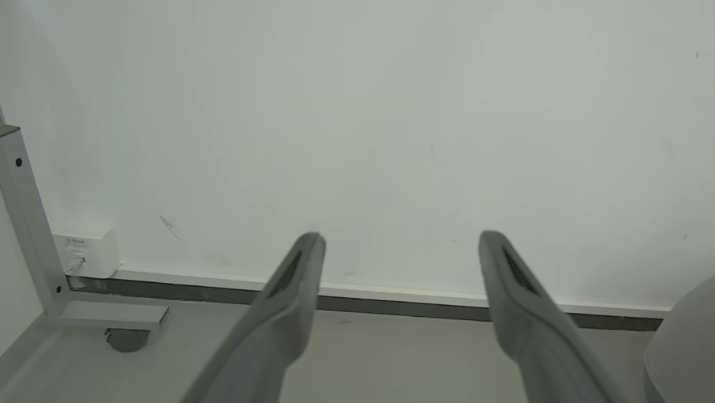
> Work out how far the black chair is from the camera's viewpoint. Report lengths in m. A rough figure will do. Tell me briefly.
I don't see the black chair anywhere in the frame.
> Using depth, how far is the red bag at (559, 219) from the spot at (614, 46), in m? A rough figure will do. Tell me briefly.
I can't answer that: there isn't a red bag in the photo.
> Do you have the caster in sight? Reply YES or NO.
YES.
